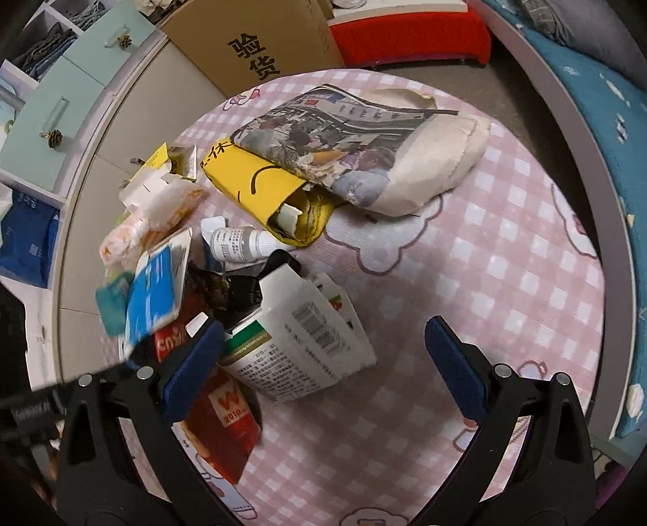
[request] i need the depth for point x=307, y=177
In cm, please. Tell me briefly.
[reply] Point x=307, y=177 lies at roughly 13.8 centimetres from the camera.
[request] Say the depth of point x=350, y=222. In cm, please. Tell me briefly.
[reply] Along the camera's viewing axis, point x=350, y=222 is 17.3 centimetres out.
[request] Point x=407, y=407 and point x=218, y=128: which is further from the camera? Tell me briefly.
[reply] Between point x=407, y=407 and point x=218, y=128, the greater distance from the camera belongs to point x=218, y=128.
